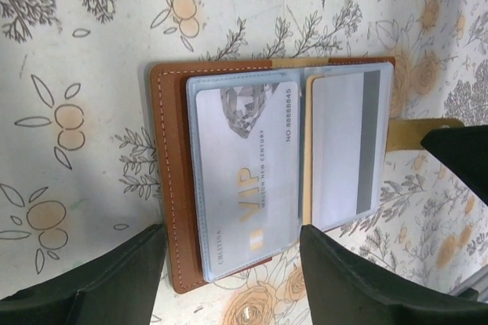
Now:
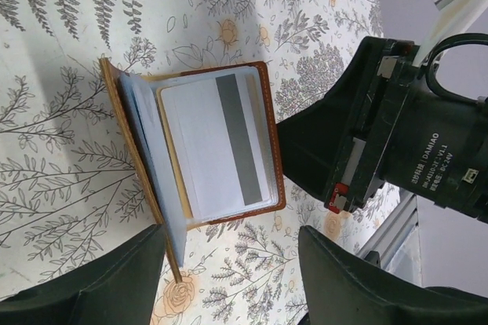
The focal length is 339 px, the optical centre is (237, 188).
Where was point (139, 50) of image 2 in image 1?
[347, 15]
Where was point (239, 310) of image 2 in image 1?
hidden
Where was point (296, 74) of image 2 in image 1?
[473, 78]
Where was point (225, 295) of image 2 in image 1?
hidden
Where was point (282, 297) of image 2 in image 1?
hidden
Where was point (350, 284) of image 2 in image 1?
on the gripper
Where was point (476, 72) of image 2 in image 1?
out of view
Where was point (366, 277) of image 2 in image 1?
on the gripper
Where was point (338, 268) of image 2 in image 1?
on the gripper
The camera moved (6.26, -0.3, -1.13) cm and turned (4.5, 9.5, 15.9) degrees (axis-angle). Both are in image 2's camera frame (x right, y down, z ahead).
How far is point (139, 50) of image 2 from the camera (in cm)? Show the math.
Match in image 1: (347, 15)
Lens distortion: small
With the camera's turn undone = (347, 15) rotated by (-4.5, -9.5, -15.9) degrees = (241, 37)
Shift in x = 241 - 139 = 102 px
Pixels from centre = 241 - 237 = 4 px
Depth = (focal length × move right - pixels from centre × move ahead) / shift = (339 × 6.26 - 4 × (-1.13)) / 102 = (2122.14 - (-4.52)) / 102 = 2126.66 / 102 = 20.8 cm
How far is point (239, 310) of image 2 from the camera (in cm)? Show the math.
Match in image 1: hidden, so can't triangulate
Depth by eye ≈ 27.8 cm
